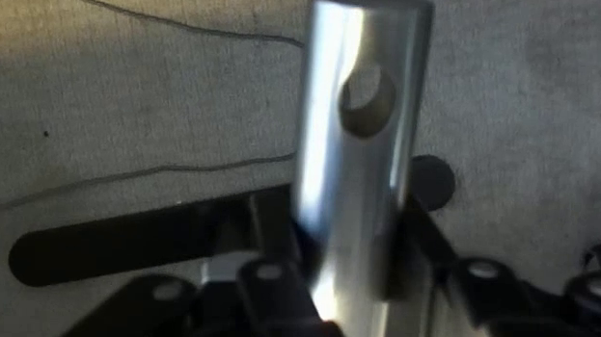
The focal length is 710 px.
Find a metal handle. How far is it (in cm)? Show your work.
Location: (365, 65)
Edge pixels: (296, 174), (408, 188)
Size in pixels = √((408 − 296)² + (188 − 174)²) = 113 px
True size ≈ 2.3 cm
Distance from the camera = focal length × true size / size in pixels = 710 × 2.3 / 113 = 14.5 cm
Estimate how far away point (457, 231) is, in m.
1.03
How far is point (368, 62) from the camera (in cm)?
13.3
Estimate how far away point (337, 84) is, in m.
0.14
